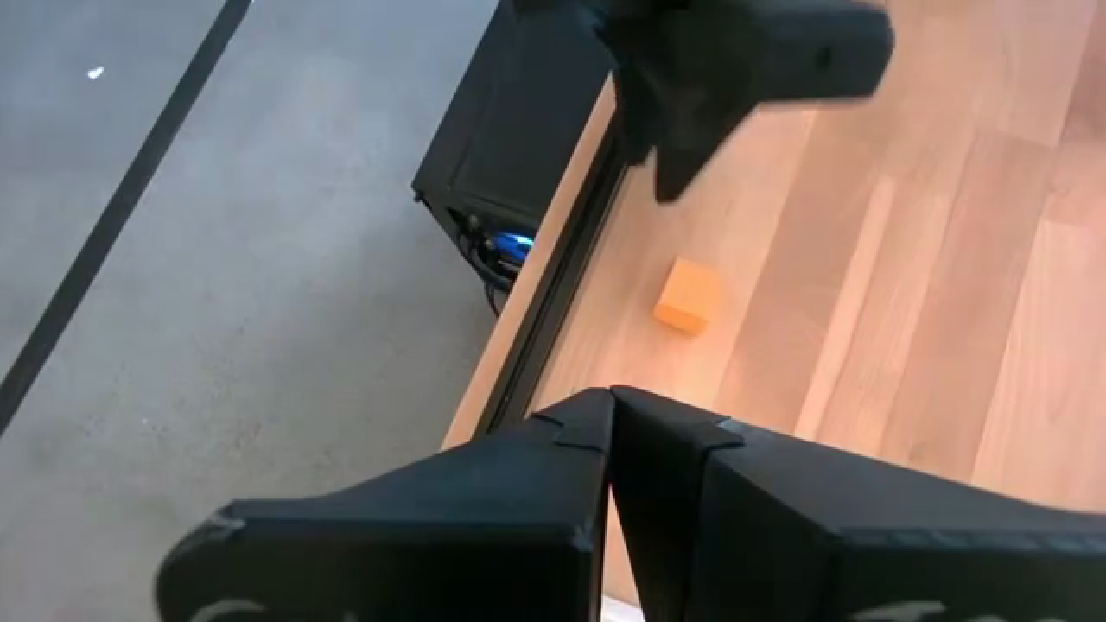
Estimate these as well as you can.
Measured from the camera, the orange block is 32.5 centimeters away.
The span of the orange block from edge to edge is 3.2 centimeters.
